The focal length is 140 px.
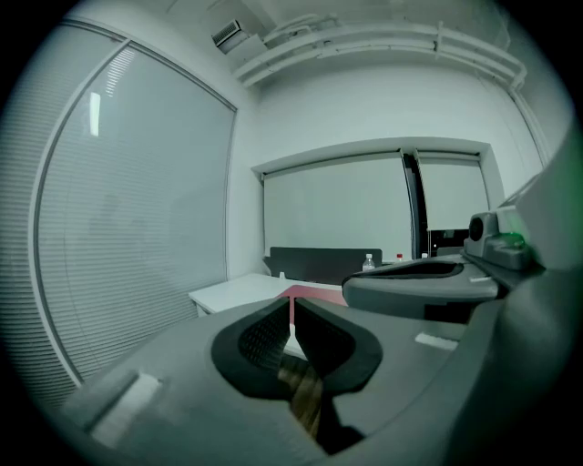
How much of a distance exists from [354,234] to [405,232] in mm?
382

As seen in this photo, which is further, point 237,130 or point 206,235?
point 237,130

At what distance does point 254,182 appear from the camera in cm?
132.2

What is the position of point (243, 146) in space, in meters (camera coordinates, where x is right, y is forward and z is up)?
(-0.459, 1.175, 0.814)

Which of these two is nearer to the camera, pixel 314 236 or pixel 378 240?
pixel 378 240

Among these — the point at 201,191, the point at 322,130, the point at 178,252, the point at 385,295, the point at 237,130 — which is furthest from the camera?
the point at 237,130

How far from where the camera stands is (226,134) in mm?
1006

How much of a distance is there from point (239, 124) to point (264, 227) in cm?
107.8

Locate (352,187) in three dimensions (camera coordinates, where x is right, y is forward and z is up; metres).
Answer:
(0.490, 1.005, 0.345)

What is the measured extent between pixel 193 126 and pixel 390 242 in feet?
5.462

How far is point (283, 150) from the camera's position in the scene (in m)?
1.125

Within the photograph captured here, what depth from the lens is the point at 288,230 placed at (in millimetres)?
1245

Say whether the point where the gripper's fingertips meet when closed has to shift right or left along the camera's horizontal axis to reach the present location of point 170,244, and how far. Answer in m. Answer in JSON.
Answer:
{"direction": "left", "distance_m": 0.711}

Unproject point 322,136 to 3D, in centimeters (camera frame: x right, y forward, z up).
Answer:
(25.2, 97.6, 77.2)

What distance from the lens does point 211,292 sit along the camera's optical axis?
2.472 ft

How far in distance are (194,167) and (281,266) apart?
971 millimetres

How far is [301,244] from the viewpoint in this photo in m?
1.183

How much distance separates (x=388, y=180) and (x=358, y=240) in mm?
521

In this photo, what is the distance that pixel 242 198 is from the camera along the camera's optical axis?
1179 millimetres

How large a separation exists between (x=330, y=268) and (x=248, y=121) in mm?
1634

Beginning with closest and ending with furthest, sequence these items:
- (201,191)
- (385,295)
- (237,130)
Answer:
(385,295) < (201,191) < (237,130)

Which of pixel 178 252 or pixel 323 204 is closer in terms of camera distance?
pixel 178 252

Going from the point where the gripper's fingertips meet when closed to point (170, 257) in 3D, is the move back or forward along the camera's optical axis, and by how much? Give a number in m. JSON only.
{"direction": "forward", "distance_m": 0.536}

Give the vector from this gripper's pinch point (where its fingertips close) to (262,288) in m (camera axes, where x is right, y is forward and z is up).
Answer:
(-0.193, 0.740, -0.330)

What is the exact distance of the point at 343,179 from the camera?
1.037 m

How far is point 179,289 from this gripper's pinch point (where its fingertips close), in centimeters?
93.9

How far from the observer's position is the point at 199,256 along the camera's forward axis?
0.817 metres
